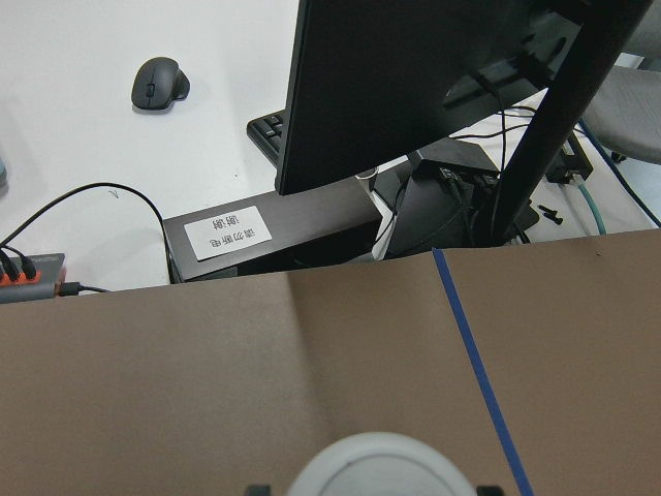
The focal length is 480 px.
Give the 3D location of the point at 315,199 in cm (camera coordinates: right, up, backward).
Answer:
(-1.9, 5.3, -54.5)

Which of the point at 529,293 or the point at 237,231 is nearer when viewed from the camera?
the point at 529,293

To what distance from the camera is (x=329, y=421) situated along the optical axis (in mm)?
366

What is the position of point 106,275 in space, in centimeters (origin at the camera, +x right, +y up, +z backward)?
(-24.9, -3.2, -52.9)

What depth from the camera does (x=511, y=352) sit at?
42.1cm

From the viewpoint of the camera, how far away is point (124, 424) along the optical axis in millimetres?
347

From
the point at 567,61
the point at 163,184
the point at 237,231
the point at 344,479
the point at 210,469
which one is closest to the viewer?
the point at 344,479

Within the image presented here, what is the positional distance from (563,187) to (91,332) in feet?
2.132

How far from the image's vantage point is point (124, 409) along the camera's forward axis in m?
0.352

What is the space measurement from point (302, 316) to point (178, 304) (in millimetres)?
106

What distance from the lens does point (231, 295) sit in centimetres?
41.9

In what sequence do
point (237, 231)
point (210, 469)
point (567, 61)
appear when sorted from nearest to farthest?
point (210, 469) → point (567, 61) → point (237, 231)

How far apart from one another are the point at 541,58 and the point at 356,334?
1.223 feet

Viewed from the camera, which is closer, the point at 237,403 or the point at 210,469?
the point at 210,469

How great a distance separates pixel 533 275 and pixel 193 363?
0.330 metres

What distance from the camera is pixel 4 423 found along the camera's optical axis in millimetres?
336

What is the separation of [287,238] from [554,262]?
276 mm

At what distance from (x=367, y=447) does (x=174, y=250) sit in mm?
356

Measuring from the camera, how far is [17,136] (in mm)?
633

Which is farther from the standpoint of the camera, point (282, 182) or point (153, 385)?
point (282, 182)

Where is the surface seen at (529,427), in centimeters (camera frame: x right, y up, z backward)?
(15.9, -14.6, -38.4)

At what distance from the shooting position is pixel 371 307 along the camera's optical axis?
1.408 ft

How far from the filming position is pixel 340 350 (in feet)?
1.317
